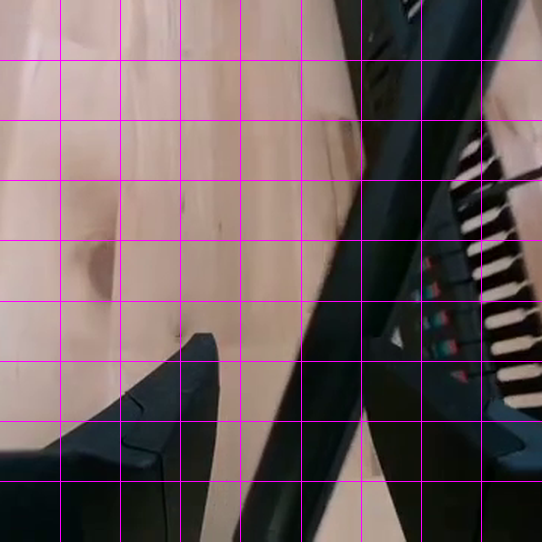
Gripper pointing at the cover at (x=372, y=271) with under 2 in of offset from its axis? Yes
